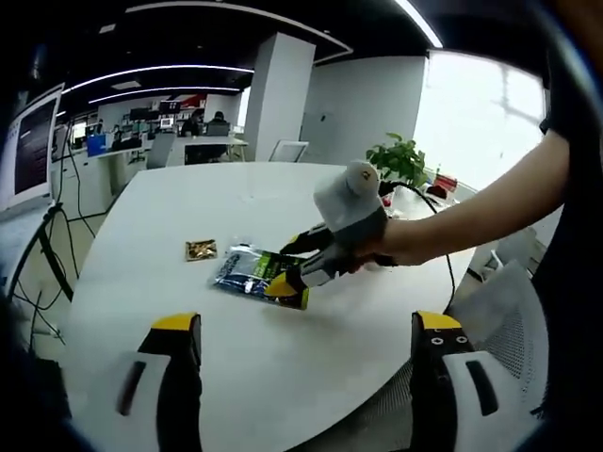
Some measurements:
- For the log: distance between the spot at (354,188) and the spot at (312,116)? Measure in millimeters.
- Around 3941 mm.
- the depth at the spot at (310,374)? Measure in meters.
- About 0.185 m.
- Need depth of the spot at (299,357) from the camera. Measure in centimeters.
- It's roughly 20.5 cm from the lens.
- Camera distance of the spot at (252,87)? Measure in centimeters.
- The spot at (252,87) sits about 261.0 cm away.
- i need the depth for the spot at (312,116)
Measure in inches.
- Approximately 138.4 in.
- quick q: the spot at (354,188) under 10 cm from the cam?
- no
